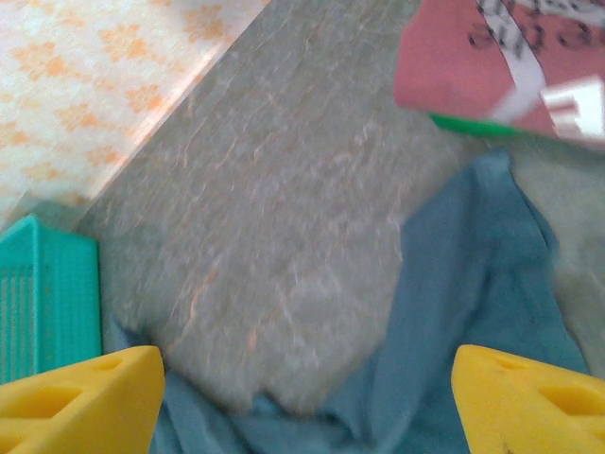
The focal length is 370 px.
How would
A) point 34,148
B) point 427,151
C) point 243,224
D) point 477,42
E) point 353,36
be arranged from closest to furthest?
point 477,42 < point 427,151 < point 353,36 < point 243,224 < point 34,148

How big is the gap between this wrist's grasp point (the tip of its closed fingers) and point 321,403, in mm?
281

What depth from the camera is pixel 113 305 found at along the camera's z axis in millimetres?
606

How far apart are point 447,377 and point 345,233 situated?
5.65 inches

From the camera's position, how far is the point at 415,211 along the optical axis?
0.978 feet

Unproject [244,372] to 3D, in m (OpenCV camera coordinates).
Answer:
(-0.069, 0.164, 0.408)

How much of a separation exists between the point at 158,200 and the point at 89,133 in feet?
0.46

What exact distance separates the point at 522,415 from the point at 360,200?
270mm

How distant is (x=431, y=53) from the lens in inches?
7.87

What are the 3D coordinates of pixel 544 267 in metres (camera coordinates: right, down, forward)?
(0.154, 0.028, 0.237)

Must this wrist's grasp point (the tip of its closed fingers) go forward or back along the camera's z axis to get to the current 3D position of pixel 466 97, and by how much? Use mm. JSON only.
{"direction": "forward", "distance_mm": 109}

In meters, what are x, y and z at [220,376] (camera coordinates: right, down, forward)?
(-0.101, 0.180, 0.432)

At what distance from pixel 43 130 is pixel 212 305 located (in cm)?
33.9

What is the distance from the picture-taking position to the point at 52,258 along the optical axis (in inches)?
22.47

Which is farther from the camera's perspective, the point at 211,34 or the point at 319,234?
the point at 211,34

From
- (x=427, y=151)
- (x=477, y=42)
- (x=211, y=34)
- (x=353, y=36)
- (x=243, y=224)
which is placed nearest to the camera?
(x=477, y=42)

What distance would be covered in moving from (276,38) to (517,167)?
291 millimetres

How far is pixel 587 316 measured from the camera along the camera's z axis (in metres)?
0.23

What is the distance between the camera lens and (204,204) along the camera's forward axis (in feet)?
1.54

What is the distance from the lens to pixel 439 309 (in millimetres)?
252

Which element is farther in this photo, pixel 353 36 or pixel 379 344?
pixel 353 36

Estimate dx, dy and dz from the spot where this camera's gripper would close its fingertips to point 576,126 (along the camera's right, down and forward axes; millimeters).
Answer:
(136, -85, 92)

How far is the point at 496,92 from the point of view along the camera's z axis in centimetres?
19.2

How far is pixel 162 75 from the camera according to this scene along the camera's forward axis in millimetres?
481

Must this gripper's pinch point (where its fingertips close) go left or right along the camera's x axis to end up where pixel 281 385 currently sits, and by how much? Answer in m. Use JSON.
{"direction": "left", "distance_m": 0.026}

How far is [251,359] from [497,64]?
13.83 inches

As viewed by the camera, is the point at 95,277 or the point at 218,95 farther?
the point at 95,277
